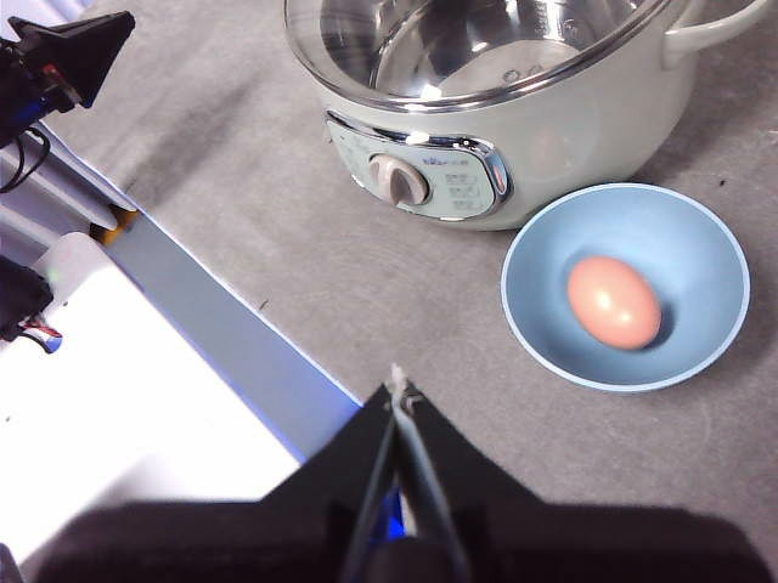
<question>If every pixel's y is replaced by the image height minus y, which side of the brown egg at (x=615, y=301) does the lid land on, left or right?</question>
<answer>left</answer>
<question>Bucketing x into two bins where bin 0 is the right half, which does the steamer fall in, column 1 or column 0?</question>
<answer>column 0</answer>
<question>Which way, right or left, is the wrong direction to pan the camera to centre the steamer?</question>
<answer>left</answer>
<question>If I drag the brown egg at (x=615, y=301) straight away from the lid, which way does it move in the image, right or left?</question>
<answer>right</answer>
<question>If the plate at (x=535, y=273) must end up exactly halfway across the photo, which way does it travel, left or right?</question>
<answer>left</answer>
